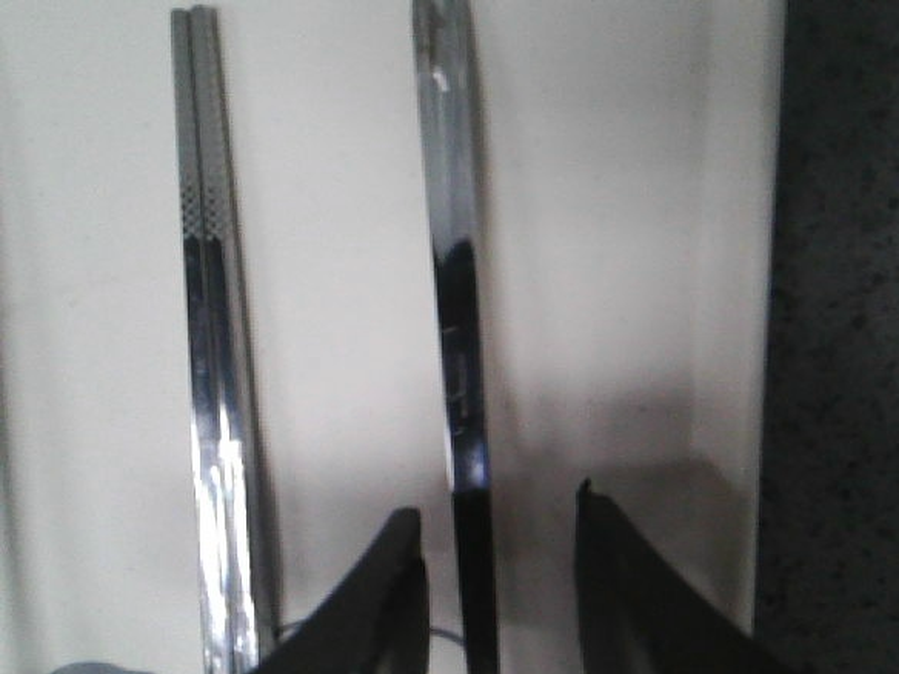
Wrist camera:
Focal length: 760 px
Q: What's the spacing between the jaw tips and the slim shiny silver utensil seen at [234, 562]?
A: Something like 55 millimeters.
